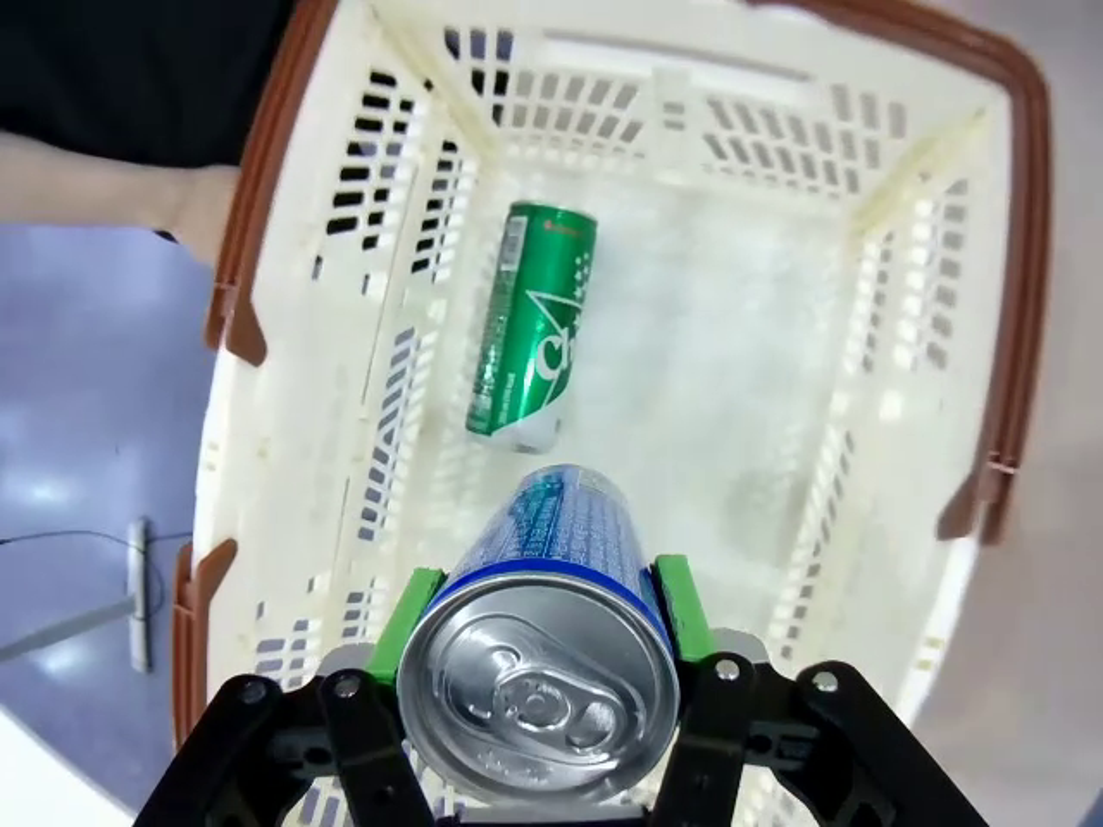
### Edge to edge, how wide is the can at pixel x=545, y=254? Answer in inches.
Approximately 1.9 in.

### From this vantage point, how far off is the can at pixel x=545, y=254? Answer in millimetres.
314 mm, roughly.

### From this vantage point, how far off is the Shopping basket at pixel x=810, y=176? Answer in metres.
That's 0.280 m.

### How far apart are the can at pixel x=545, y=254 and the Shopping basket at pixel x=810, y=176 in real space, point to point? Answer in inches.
I get 5.6 in.

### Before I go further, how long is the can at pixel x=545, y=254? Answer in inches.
I'd say 5.0 in.

